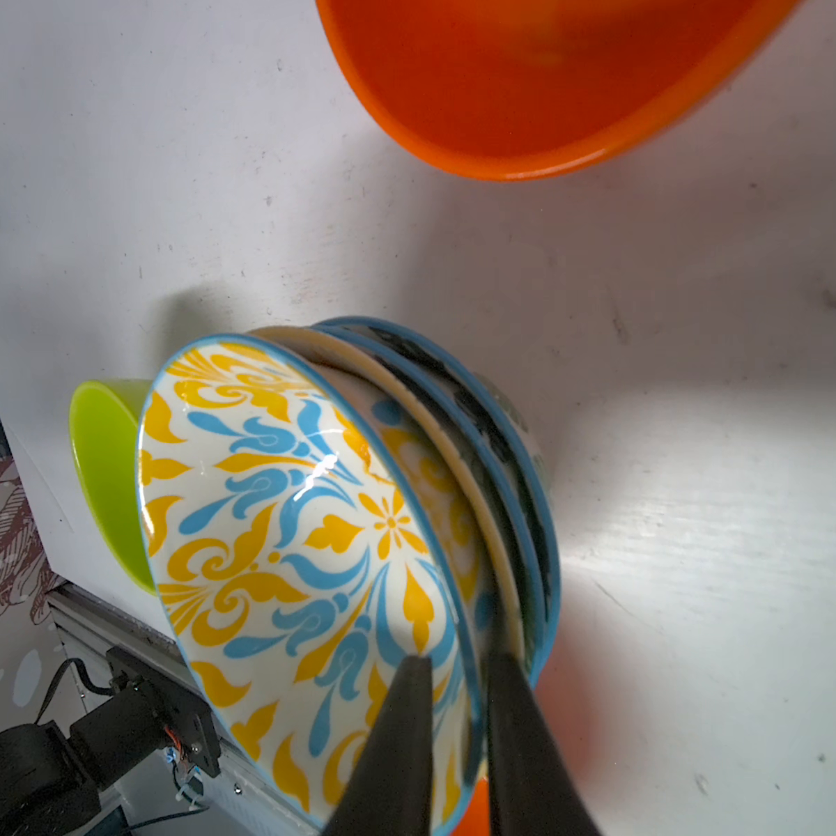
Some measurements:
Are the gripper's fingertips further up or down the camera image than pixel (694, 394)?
down
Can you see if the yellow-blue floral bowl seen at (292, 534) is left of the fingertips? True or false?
true
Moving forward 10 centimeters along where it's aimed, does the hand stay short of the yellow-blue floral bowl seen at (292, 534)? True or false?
false
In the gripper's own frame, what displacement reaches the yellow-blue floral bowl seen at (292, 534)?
5.8 centimeters left; 2.1 centimeters down; 6.6 centimeters forward
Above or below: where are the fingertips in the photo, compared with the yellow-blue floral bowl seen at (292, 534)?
below
